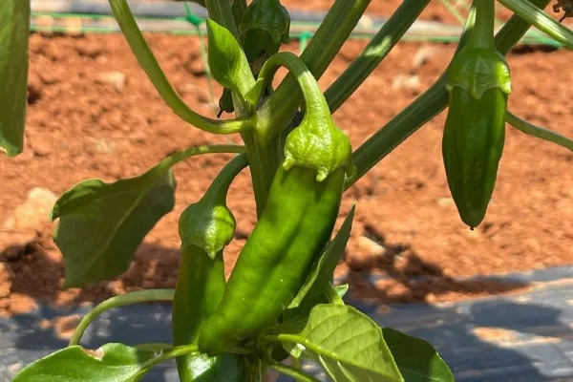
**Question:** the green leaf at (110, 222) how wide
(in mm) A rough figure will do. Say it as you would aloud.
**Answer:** thirty-eight millimetres

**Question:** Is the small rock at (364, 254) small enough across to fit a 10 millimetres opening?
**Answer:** no

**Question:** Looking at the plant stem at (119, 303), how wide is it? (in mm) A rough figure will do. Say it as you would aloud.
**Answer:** four millimetres

